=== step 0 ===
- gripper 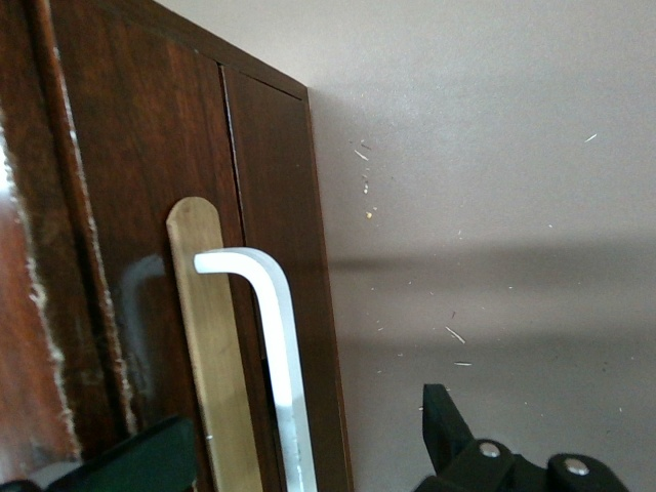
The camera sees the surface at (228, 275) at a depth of 168 mm.
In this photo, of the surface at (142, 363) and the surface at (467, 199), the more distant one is the surface at (467, 199).
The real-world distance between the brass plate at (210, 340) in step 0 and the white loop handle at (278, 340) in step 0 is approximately 29 mm.
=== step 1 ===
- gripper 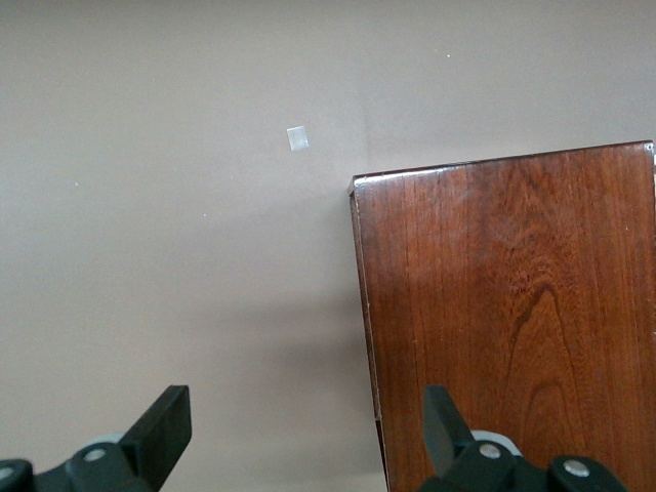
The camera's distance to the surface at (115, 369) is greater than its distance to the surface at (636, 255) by 229 mm.
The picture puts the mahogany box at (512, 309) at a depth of 346 mm.
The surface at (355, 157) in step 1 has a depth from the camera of 539 mm.
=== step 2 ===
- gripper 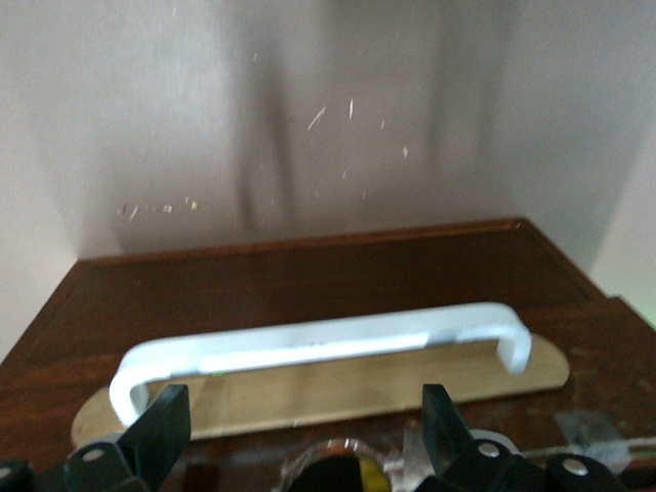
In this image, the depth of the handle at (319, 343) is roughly 165 mm.
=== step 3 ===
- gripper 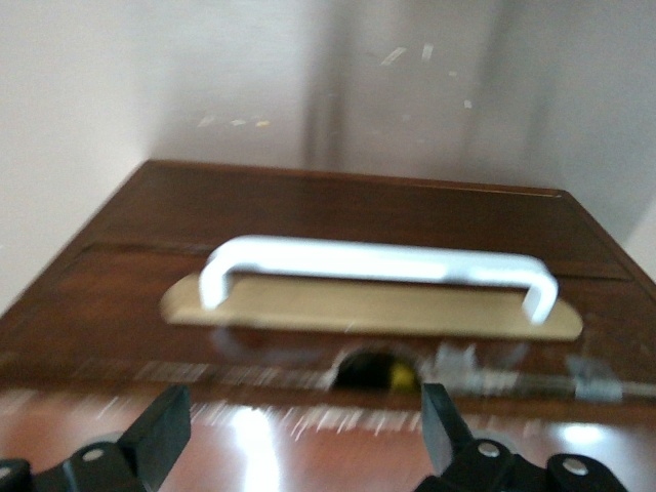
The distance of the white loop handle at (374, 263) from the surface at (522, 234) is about 141 mm.
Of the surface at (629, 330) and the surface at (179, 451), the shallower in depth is the surface at (179, 451).
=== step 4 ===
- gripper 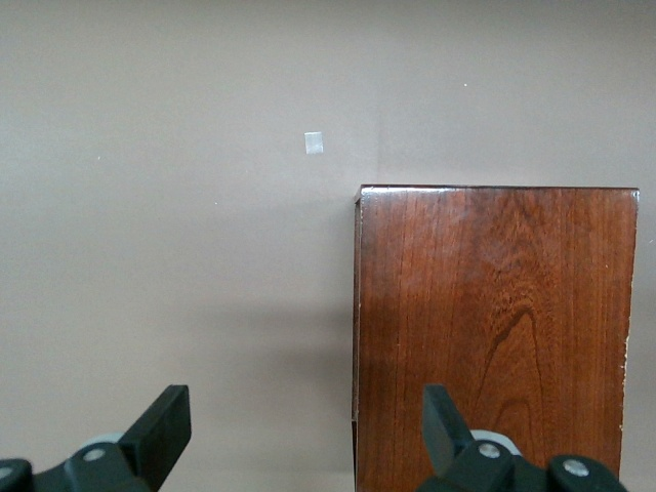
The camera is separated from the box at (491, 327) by 372 mm.
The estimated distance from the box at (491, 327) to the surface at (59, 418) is 641 mm.
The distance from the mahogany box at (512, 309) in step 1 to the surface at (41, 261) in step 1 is 606 mm.
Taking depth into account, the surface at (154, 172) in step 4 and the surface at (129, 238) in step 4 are 104 mm apart.
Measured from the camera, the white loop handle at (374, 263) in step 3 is 174 mm away.
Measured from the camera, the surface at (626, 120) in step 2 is 276 mm away.
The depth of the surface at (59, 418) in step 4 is 605 mm.
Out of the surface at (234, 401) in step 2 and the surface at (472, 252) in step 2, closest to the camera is the surface at (234, 401) in step 2.
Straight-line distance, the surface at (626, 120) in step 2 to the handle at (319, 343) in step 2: 272 mm.
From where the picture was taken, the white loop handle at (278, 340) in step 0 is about 142 mm away.
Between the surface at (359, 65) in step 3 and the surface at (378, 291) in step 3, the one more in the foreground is the surface at (378, 291) in step 3.
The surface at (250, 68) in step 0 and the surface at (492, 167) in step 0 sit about 157 mm from each other.
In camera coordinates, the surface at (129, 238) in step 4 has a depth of 581 mm.
